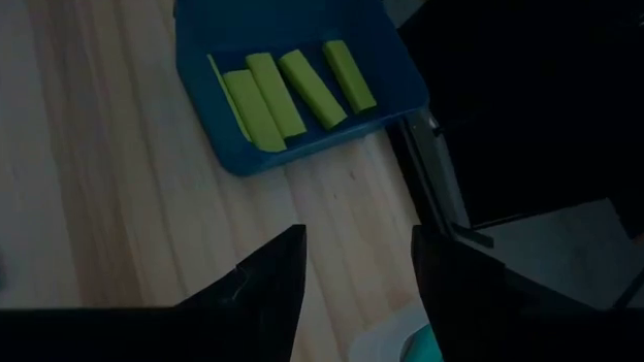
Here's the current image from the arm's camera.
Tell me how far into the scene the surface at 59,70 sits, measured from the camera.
Approx. 9in
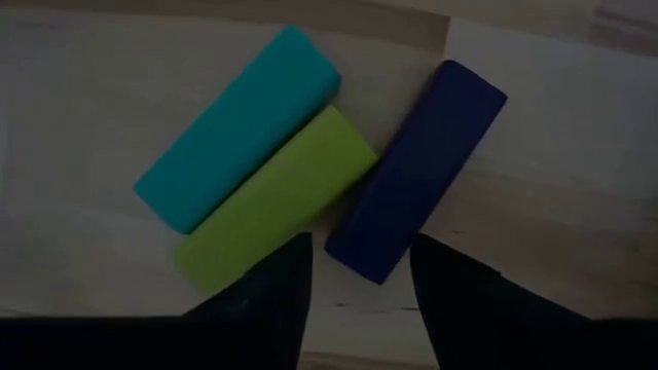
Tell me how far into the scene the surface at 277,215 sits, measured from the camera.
Approx. 5in
